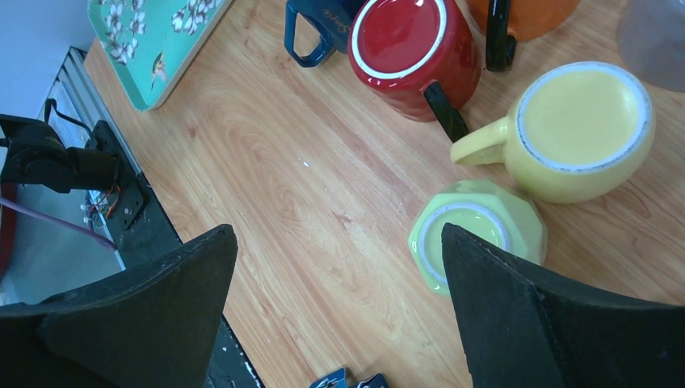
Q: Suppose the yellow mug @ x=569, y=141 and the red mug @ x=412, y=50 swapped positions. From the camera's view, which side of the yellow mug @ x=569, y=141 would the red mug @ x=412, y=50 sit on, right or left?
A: right
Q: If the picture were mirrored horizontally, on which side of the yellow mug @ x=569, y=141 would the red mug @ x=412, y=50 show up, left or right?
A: right
